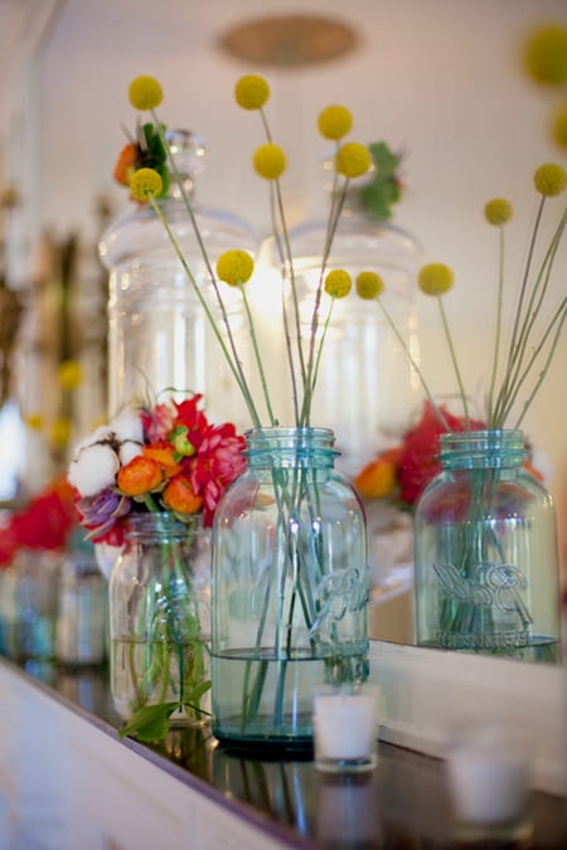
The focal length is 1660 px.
1. Which is closer to the camera if you compare the clear glass votive holder at pixel x=488, y=777 and the glass mason jar at pixel x=285, y=589? Reply in plain English.
The clear glass votive holder is in front.
2. Please, the length of the flower arrangement at pixel x=171, y=495 in centimeters? Reply in plain English.
Probably 24.8 centimeters.
3. how long the glass mason jar at pixel x=285, y=589 is in centimeters? Reply in plain English.
22.0 centimeters, roughly.
